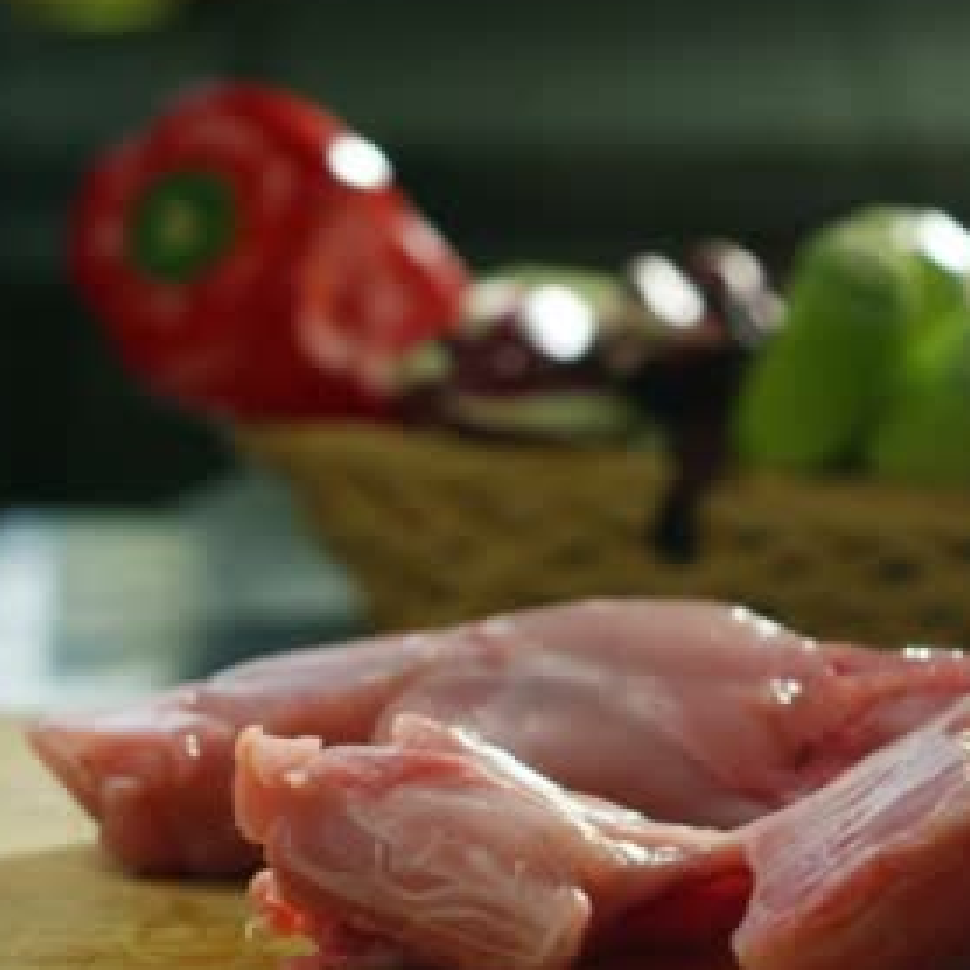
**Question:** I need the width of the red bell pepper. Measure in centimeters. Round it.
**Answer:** 9 cm

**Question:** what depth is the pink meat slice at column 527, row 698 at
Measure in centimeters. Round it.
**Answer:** 66 cm

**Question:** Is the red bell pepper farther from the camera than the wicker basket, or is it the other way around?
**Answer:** the red bell pepper

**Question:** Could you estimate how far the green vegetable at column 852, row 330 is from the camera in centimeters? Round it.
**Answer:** 92 cm

